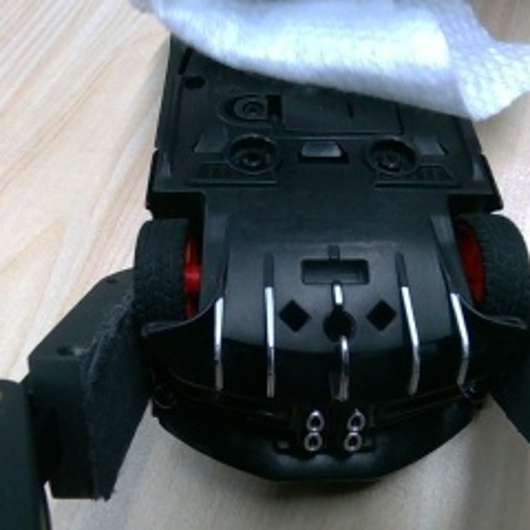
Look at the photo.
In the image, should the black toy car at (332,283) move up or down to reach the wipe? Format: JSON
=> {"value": "up"}
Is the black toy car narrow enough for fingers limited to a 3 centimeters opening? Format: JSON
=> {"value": false}
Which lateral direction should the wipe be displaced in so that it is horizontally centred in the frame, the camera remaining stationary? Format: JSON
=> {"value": "left"}
